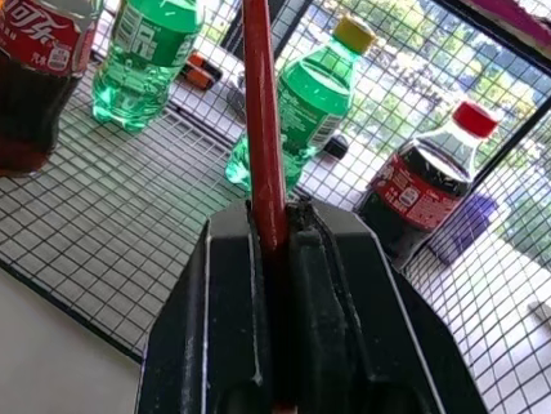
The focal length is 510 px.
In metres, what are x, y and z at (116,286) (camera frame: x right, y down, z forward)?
(-0.084, 0.042, 0.265)

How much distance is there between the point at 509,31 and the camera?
0.718ft

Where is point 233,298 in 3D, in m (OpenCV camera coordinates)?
(-0.005, 0.012, 0.065)

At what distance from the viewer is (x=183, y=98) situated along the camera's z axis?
49.0cm

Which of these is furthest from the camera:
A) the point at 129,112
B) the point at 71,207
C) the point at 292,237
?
the point at 129,112

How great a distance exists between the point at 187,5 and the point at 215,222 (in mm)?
323

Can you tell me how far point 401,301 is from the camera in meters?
0.07

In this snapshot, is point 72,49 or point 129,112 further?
point 129,112

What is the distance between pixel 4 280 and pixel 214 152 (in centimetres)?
24.8

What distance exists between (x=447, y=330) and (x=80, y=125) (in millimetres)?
356

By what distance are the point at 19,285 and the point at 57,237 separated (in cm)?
4.1

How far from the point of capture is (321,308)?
0.07 metres

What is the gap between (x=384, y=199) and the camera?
0.41m

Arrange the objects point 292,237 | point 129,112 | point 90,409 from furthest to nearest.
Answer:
point 129,112 > point 90,409 > point 292,237

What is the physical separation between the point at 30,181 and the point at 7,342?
11.4 centimetres

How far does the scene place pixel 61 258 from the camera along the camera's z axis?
0.26m

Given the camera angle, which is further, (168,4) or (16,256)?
(168,4)

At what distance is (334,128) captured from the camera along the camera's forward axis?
0.41 m

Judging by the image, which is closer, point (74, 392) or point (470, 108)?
point (74, 392)

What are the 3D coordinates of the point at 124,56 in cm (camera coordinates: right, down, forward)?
(-11.5, -11.5, 37.0)

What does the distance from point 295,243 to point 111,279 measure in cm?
21.3

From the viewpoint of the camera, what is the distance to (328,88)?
1.268 ft

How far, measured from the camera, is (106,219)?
30.3cm
